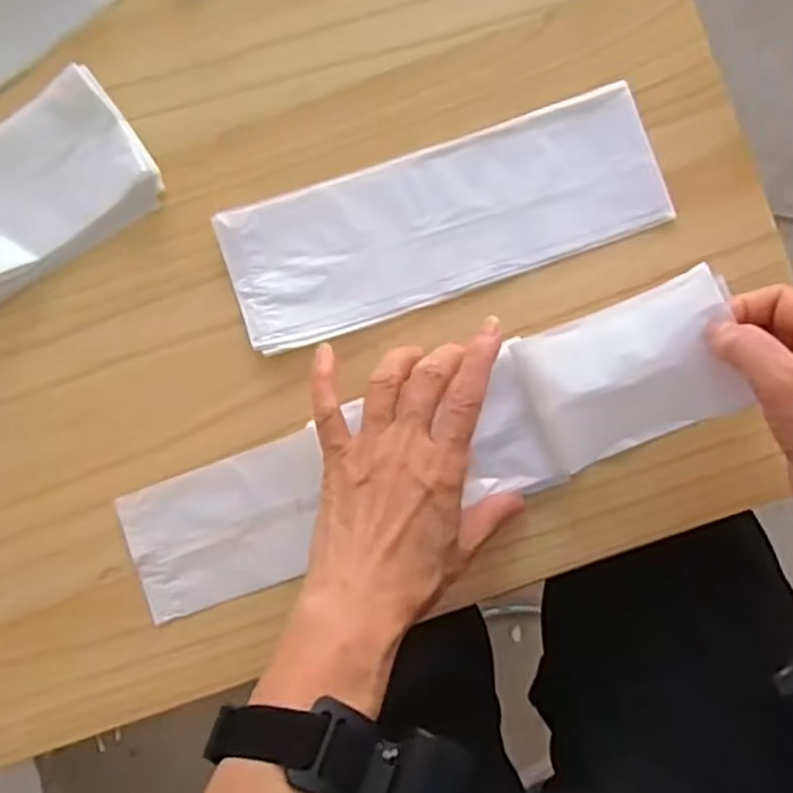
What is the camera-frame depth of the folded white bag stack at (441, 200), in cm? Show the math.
Edge pixels: (235, 290), (654, 150)
True span across the line of sight: about 25.3 cm
Apparent span = sqrt((654 - 235)^2 + (290 - 150)^2) = 442 px
Focal length: about 790 px
Distance from the camera = focal length * true span / apparent span = 790 * 25.3 / 442 = 45.2 cm
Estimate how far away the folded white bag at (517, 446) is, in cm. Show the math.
Edge pixels: (128, 552), (726, 312)
True span across the line of sight: about 34.4 cm
Apparent span = sqrt((726 - 128)^2 + (552 - 312)^2) = 644 px
Distance from the camera = focal length * true span / apparent span = 790 * 34.4 / 644 = 42.2 cm
